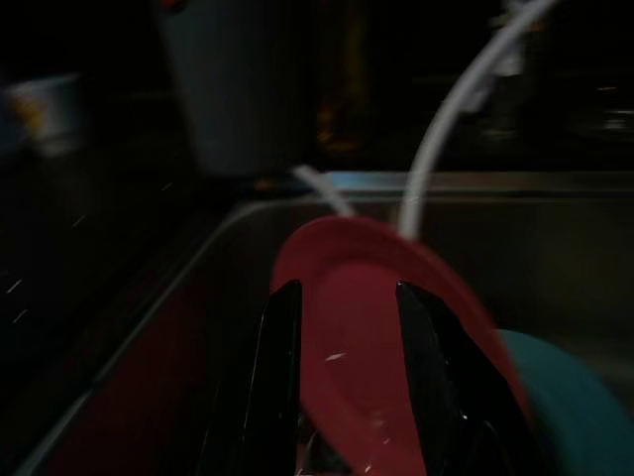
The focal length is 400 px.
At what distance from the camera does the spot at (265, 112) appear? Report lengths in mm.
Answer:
338mm.
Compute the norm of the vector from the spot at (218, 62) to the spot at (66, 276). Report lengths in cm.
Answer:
It's about 19.0cm.
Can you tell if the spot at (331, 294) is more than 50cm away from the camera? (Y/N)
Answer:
N
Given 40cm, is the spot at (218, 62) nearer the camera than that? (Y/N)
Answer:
Y
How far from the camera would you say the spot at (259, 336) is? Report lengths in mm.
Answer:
82mm or so.
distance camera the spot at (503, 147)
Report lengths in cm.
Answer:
Approximately 36.5cm.
